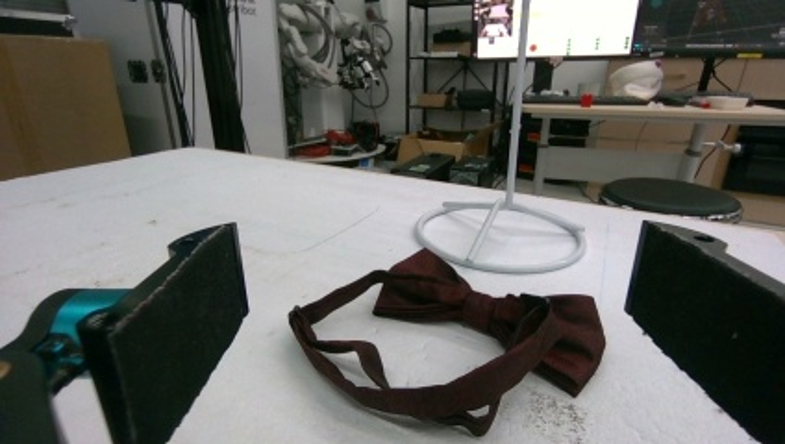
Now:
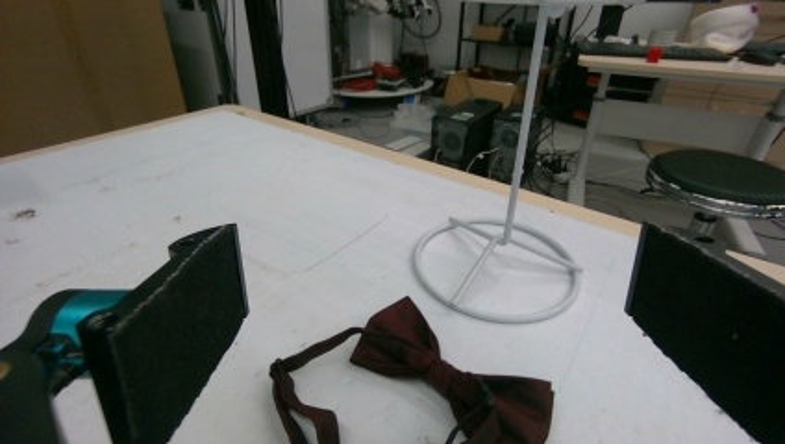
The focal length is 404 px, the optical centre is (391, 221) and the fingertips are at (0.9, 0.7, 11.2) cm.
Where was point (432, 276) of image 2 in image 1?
[439, 244]
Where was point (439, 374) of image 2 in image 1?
[477, 303]
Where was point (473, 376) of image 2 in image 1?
[516, 297]
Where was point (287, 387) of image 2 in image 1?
[312, 333]
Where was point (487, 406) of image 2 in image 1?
[544, 305]
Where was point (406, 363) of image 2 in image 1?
[438, 301]
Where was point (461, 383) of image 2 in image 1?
[504, 306]
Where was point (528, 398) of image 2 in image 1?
[574, 315]
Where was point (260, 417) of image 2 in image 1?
[281, 369]
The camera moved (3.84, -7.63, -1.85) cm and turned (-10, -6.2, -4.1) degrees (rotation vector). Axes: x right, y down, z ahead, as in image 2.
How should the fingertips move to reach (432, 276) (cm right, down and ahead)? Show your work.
Match in image 1: (439, 244)
Lens distortion: small
Without the rotation = (439, 244) rotated by (10, 6.2, 4.1) degrees = (485, 178)
Shift in y = 178 - 276 = -98 px
Pixels from centre = 178 - 221 = -43 px
Depth = (focal length * move down - pixels from centre * move ahead) / shift = (404 * (-7.63) - (-43) * (-1.85)) / (-98) = (-3082.52 - 79.55) / (-98) = -3162.07 / (-98) = 32.3 cm
Right of the camera = (x - centre x) * depth / focal length = (432 - 391) * 32.3 / 404 = 3.3 cm
Down from the camera = (y - centre y) * depth / focal length = (276 - 221) * 32.3 / 404 = 4.4 cm
Offset = (right, down, depth) - fingertips = (3.3, 4.4, 32.3) - (0.9, 0.7, 11.2) = (2.4, 3.7, 21.1) cm
Is that point where the fingertips would close? no
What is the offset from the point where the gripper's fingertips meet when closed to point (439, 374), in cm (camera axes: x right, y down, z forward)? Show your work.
Match in image 1: (477, 303)
Lens distortion: small
Without the rotation = (477, 303) rotated by (10, 6.2, 4.1) degrees = (518, 240)
Shift in y = 240 - 374 = -134 px
Pixels from centre = 240 - 221 = 19 px
Depth = (focal length * move down - pixels from centre * move ahead) / shift = (404 * (-7.63) - 19 * (-1.85)) / (-134) = (-3082.52 - (-35.15)) / (-134) = -3047.37 / (-134) = 22.7 cm
Right of the camera = (x - centre x) * depth / focal length = (439 - 391) * 22.7 / 404 = 2.7 cm
Down from the camera = (y - centre y) * depth / focal length = (374 - 221) * 22.7 / 404 = 8.6 cm
Offset = (right, down, depth) - fingertips = (2.7, 8.6, 22.7) - (0.9, 0.7, 11.2) = (1.8, 7.9, 11.5) cm
Is that point where the fingertips would close? no
